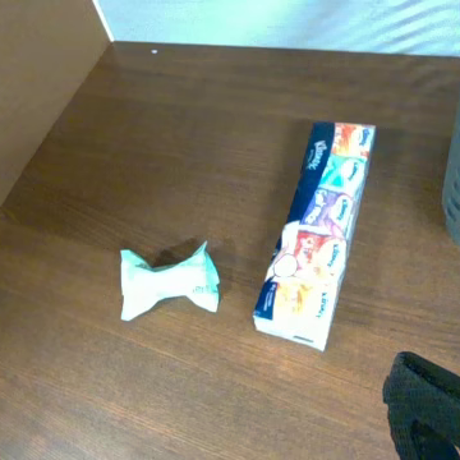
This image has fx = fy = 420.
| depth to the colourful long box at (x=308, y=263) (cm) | 42.4 |
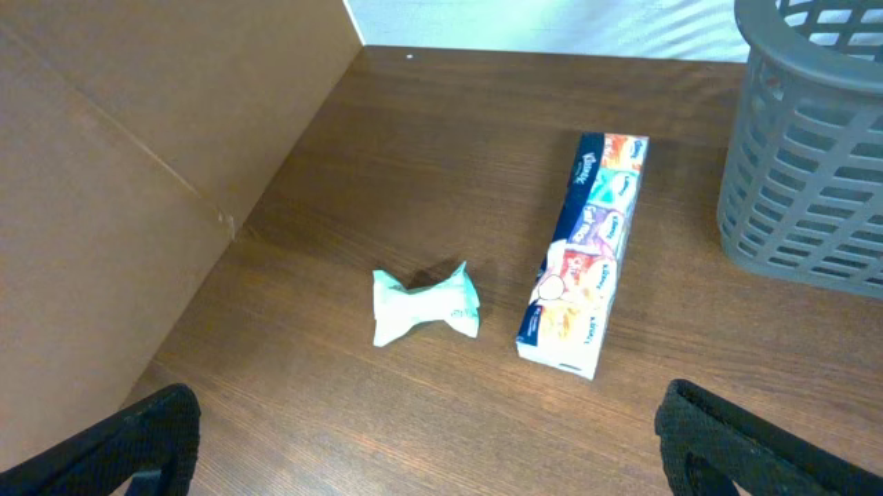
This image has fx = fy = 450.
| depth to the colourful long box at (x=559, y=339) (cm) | 40.5 |
